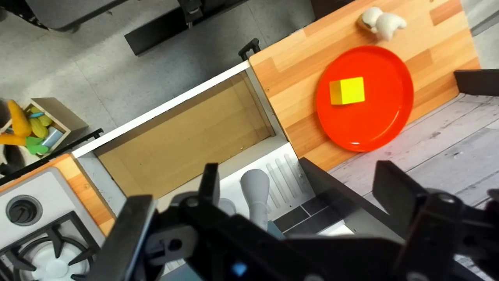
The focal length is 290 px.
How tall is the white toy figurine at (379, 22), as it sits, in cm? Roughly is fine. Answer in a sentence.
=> Its top is 4 cm up.
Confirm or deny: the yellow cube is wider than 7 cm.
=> Nope
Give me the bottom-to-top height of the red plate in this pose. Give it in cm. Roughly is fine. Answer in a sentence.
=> Its top is 2 cm up.
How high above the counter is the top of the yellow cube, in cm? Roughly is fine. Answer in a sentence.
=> Its top is 3 cm up.
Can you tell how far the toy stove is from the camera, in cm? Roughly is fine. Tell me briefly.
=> Approximately 44 cm.
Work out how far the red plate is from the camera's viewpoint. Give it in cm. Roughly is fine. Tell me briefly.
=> Around 51 cm.
